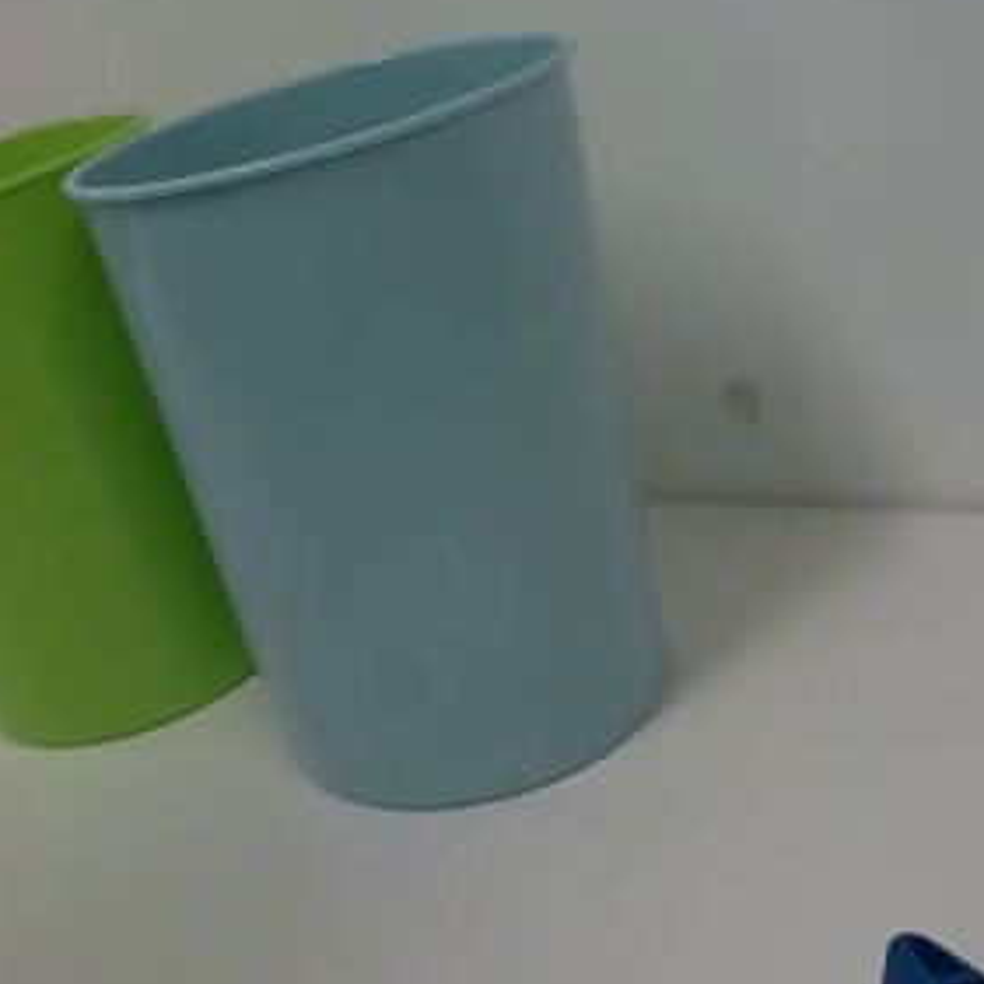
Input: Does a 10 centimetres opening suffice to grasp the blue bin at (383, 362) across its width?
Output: No
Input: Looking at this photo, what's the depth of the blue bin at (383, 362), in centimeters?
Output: 38.8 centimetres
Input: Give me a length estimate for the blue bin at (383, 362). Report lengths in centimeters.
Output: 26.8 centimetres
